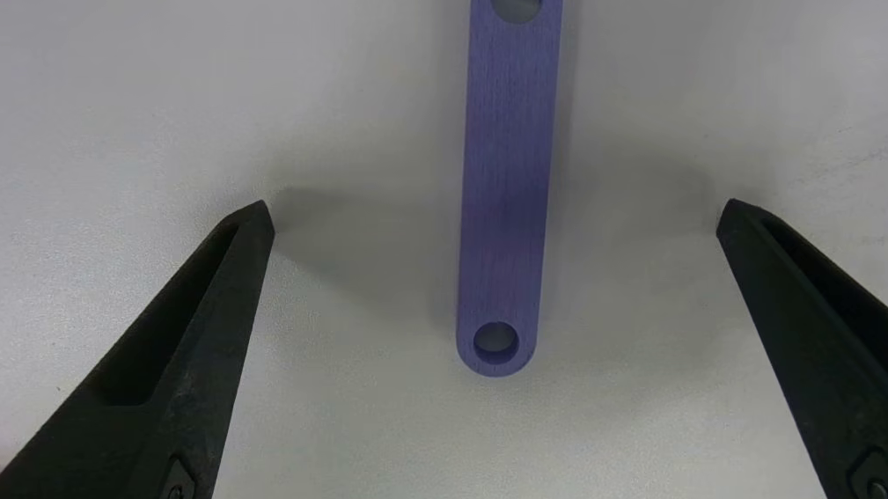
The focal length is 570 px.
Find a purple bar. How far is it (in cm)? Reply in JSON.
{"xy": [510, 160], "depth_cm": 11.7}
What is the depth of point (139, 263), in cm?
13.2
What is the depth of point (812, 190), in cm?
12.6
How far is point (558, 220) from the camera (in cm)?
12.8
